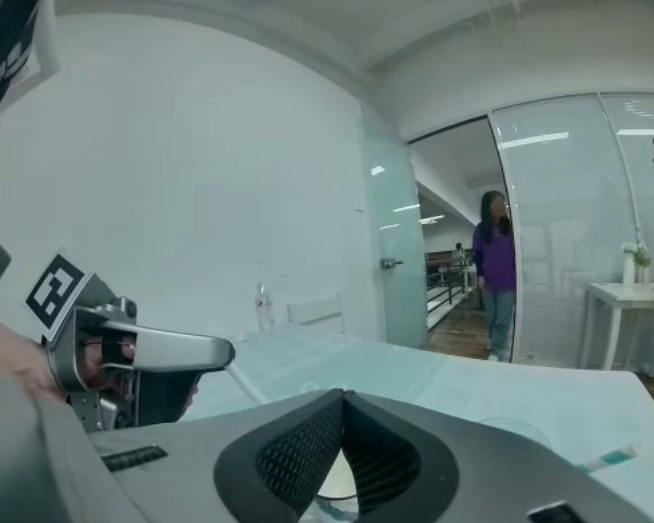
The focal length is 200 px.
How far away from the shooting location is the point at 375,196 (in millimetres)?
1378

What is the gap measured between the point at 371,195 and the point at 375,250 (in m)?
0.40

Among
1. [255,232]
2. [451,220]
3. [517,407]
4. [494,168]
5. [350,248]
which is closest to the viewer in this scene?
[517,407]

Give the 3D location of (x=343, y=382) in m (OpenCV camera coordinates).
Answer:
(0.032, 0.252, 0.375)

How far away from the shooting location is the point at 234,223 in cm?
82.9

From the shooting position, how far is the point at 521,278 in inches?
47.57

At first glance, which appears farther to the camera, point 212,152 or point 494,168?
point 494,168

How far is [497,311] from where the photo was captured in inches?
54.55

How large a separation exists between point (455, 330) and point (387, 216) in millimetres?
1920

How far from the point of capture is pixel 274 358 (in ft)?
1.74

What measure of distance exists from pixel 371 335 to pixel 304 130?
1.41 m

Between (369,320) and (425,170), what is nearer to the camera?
(369,320)

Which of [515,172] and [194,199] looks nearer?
[194,199]

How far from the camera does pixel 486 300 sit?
4.860 feet

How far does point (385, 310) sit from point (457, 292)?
281.1 cm

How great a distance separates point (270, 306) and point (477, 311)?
11.176 ft

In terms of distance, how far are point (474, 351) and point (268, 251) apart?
2.11 m

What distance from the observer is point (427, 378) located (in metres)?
0.34

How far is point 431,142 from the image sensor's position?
6.047 feet

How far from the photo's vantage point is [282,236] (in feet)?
3.20

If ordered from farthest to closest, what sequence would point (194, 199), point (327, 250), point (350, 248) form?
point (350, 248) > point (327, 250) > point (194, 199)

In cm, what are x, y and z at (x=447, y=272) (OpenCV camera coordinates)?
(188.8, 14.2, 284.0)

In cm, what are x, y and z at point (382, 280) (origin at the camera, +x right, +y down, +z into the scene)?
(37.2, 12.7, 131.7)
